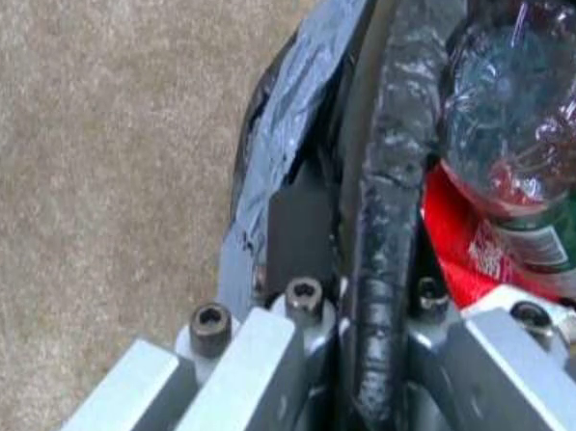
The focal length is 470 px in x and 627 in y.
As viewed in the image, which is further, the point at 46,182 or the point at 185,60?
the point at 185,60

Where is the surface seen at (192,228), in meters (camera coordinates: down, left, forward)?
(0.008, 0.076, 0.380)

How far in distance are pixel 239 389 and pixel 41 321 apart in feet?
1.02

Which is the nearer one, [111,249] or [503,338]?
[503,338]

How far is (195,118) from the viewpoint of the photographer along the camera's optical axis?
1.273 feet

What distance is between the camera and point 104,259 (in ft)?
1.16

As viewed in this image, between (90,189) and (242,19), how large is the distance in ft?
0.55

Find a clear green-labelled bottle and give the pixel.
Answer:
[543, 132]

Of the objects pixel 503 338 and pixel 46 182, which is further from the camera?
pixel 46 182

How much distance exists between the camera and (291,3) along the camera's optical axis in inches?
16.94

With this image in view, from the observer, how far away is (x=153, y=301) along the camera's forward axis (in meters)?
0.37

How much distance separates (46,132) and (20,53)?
0.156 ft

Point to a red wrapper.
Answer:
[462, 239]

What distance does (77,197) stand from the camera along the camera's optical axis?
35.0 centimetres

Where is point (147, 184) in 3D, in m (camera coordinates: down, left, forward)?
(-0.018, 0.110, 0.369)

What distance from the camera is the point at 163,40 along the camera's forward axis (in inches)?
15.05

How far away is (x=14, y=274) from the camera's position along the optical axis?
0.33 m

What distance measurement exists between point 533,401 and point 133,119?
34.7 centimetres

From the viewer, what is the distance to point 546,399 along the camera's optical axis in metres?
0.07
